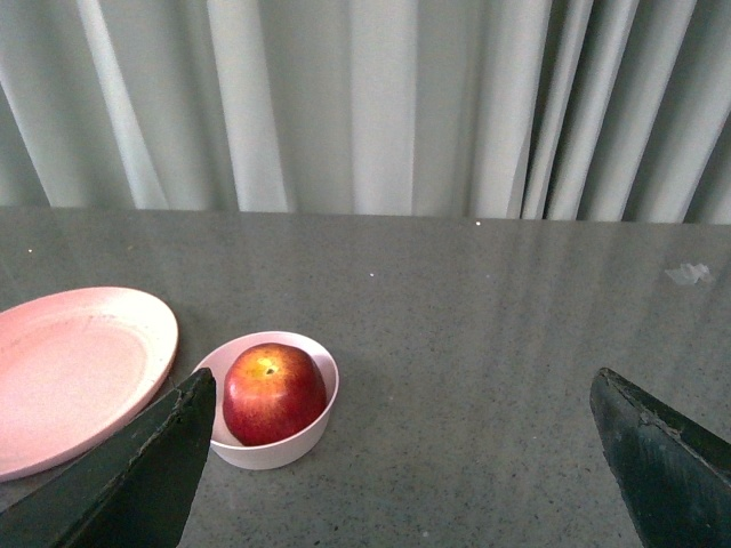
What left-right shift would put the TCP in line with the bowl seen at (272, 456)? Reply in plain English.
Roughly 78 mm left.

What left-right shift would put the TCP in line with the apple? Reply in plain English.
Roughly 75 mm left.

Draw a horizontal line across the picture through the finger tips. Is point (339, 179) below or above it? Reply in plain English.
Point (339, 179) appears above the finger tips in the picture.

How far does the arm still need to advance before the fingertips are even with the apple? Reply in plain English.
Looks like 172 mm.

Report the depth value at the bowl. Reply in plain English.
The depth is 339 mm.

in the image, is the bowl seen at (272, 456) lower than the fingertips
Yes.

